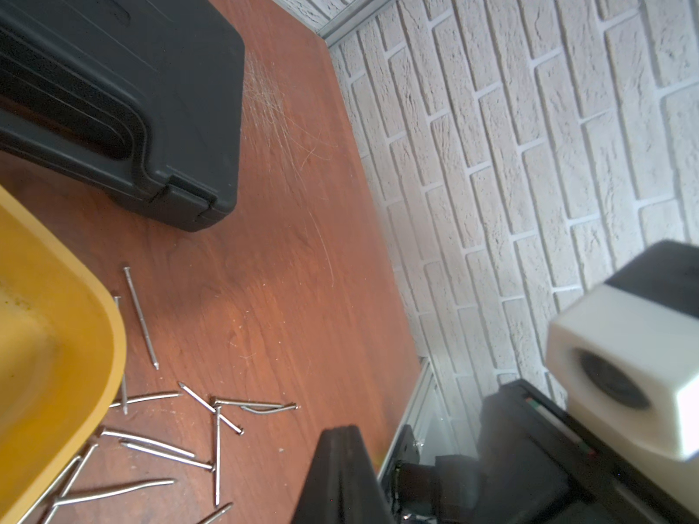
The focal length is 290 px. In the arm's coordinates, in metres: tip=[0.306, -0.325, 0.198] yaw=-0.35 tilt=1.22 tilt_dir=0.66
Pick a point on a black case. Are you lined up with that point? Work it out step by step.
Black case: pixel (102, 88)
Going straight down, the gripper lands at: (110, 431)
Error right in the picture ≈ -0.078 m
Error up in the picture ≈ 0.169 m
Picture right, in the arm's axes = (cos(yaw), sin(yaw)) = (cos(-0.35), sin(-0.35)) = (0.939, -0.343)
Picture up, in the arm's axes = (-sin(yaw), cos(yaw)) = (0.343, 0.939)
Move = error right * picture right + error up * picture up = -0.078 * (0.939, -0.343) + 0.169 * (0.343, 0.939) = (-0.015, 0.185) m
Target = tip + move = (0.306, -0.325) + (-0.015, 0.185) = (0.291, -0.140) m
Distance to move = sqrt((-0.015)^2 + 0.185^2) = 0.186 m
Lined up (within 0.02 m)? 0.186 >= 0.02, so no
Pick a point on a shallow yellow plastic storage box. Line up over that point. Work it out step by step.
Shallow yellow plastic storage box: pixel (26, 328)
Going straight down, the gripper lands at: (110, 431)
Error right in the picture ≈ -0.057 m
Error up in the picture ≈ 0.049 m
Picture right, in the arm's axes = (cos(yaw), sin(yaw)) = (cos(-0.35), sin(-0.35)) = (0.939, -0.343)
Picture up, in the arm's axes = (-sin(yaw), cos(yaw)) = (0.343, 0.939)
Move = error right * picture right + error up * picture up = -0.057 * (0.939, -0.343) + 0.049 * (0.343, 0.939) = (-0.037, 0.066) m
Target = tip + move = (0.306, -0.325) + (-0.037, 0.066) = (0.269, -0.259) m
Distance to move = sqrt((-0.037)^2 + 0.066^2) = 0.076 m
Lined up already (within 0.02 m)? 0.076 >= 0.02, so no
